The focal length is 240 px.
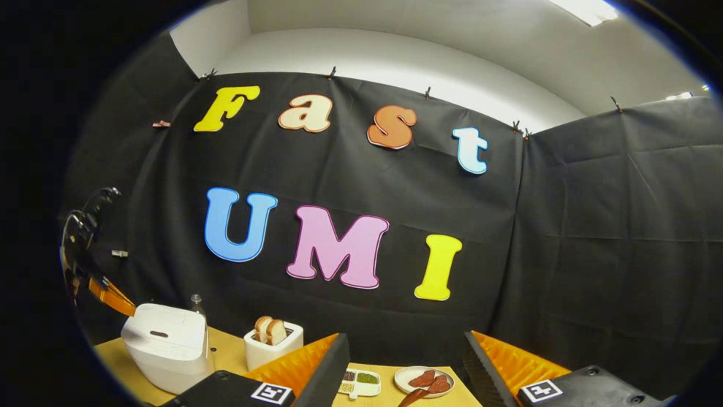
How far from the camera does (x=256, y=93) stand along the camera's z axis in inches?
39.19

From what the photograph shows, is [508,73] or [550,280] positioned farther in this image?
[508,73]

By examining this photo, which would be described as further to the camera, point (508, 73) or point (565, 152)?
point (508, 73)

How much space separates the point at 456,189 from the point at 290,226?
2.352 ft

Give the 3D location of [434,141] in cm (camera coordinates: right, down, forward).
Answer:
(32.3, -33.3, 100.8)

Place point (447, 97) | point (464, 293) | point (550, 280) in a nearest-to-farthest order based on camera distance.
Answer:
point (550, 280), point (464, 293), point (447, 97)

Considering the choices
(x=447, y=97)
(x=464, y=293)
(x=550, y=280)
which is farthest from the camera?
(x=447, y=97)

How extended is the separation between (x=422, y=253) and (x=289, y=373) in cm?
86.8

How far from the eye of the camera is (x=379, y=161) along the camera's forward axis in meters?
0.96

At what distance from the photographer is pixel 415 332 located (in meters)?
0.81

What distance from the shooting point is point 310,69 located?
3.647ft

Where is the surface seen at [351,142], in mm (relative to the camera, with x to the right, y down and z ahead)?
(-50, -294, 962)

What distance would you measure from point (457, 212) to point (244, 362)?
3.525ft

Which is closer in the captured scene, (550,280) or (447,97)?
(550,280)

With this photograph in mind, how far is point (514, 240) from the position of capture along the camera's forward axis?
928mm

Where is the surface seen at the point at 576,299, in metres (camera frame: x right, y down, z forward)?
(0.746, 0.369, 0.490)

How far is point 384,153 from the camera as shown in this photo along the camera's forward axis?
3.194 ft

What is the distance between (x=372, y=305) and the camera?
83.0 cm

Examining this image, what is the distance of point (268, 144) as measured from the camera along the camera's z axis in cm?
93.2

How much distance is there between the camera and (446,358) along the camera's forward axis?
79.5 cm

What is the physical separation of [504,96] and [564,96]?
47.66 inches

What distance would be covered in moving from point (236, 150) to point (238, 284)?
64.0 cm

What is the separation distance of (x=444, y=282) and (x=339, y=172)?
0.67 m
